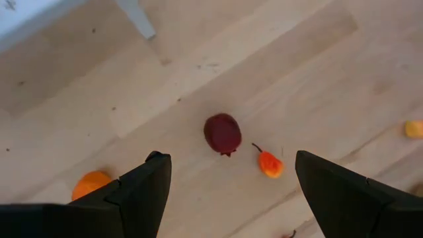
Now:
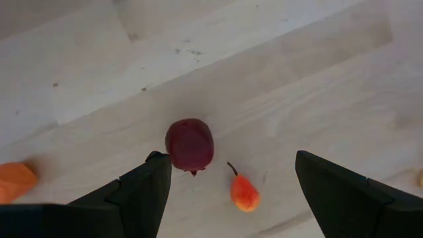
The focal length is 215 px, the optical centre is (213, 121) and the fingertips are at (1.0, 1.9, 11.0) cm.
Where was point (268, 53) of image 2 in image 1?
[265, 55]
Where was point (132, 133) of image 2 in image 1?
[176, 133]
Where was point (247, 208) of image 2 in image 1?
[274, 174]
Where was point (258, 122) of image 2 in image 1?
[269, 108]
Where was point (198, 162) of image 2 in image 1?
[231, 145]
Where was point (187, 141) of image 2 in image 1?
[220, 130]
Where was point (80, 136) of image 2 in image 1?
[137, 143]
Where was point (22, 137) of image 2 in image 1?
[94, 151]
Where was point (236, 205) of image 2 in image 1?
[266, 174]
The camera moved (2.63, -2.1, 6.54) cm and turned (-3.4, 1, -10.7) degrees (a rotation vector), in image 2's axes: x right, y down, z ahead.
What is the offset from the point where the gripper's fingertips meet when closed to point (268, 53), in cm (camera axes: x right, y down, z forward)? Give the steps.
In image 1: (265, 55)
Lens distortion: small
Corrected for the turn = (265, 55) rotated by (3.4, -1, 10.7) degrees = (275, 52)
Parallax in x = 275 − 268 = 7 px, too small to triangulate
Depth by eye ≈ 21.2 cm
Right of the camera = (x − centre x) × depth / focal length = (268 − 213) × 21.2 / 215 = 5.4 cm
Down from the camera = (y − centre y) × depth / focal length = (53 − 121) × 21.2 / 215 = -6.7 cm
From the fingertips = (right, down, depth) − fingertips = (5.4, -6.7, 21.2) − (1.0, 1.9, 11.0) = (4.4, -8.6, 10.2) cm
Between the fingers? no
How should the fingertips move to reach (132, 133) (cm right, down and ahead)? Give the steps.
In image 1: (176, 133)
Lens distortion: small
Corrected for the turn = (176, 133) rotated by (3.4, -1, 10.7) degrees = (172, 113)
Parallax in x = 172 − 132 = 40 px
Pixels from centre = 172 − 213 = -41 px
Depth = (focal length × move right − pixels from centre × move ahead) / parallax = (215 × 2.63 − (-41) × 6.54) / 40 = (565.45 − (-268.14)) / 40 = 833.59 / 40 = 20.8 cm
Right of the camera = (x − centre x) × depth / focal length = (132 − 213) × 20.8 / 215 = -7.8 cm
Down from the camera = (y − centre y) × depth / focal length = (133 − 121) × 20.8 / 215 = 1.2 cm
From the fingertips = (right, down, depth) − fingertips = (-7.8, 1.2, 20.8) − (1.0, 1.9, 11.0) = (-8.8, -0.7, 9.8) cm
Between the fingers? no
